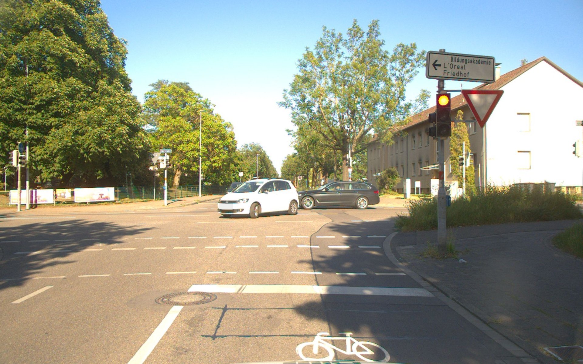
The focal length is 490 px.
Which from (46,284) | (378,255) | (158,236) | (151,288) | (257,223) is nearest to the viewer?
(151,288)

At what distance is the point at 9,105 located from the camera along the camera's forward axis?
2870 cm

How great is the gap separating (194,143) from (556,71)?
33.8 metres

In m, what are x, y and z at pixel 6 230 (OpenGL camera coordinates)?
(-9.88, -1.66, -16.70)

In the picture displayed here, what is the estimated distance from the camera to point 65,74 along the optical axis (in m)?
31.3

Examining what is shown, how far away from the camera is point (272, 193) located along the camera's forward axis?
829 inches

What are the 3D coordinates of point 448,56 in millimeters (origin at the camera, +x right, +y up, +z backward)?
(3013, 2315, -9692)

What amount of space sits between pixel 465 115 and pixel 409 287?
118 ft

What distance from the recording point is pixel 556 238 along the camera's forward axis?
10292 mm

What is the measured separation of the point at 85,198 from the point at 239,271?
2571cm

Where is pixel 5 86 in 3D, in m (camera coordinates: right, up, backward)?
(-16.56, 5.03, -27.87)

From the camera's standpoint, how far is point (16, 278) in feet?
27.0

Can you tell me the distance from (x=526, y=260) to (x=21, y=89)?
95.3 ft

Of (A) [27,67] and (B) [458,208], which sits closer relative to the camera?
(B) [458,208]

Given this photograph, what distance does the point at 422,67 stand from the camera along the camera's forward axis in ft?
32.2

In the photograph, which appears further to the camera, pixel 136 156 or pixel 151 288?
pixel 136 156

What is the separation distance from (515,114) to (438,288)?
34.1 m

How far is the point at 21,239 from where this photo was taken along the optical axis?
13534 mm

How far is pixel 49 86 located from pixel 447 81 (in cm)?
2465

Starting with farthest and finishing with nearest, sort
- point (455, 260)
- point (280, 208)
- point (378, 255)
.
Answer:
point (280, 208)
point (378, 255)
point (455, 260)

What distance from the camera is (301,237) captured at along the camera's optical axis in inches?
517

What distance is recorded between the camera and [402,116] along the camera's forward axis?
41.6 meters

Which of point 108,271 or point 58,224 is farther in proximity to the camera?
point 58,224
